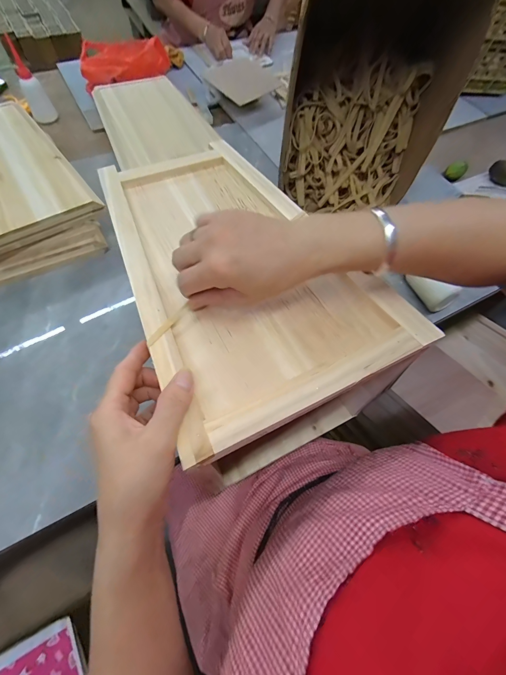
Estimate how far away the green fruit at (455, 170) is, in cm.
83.9
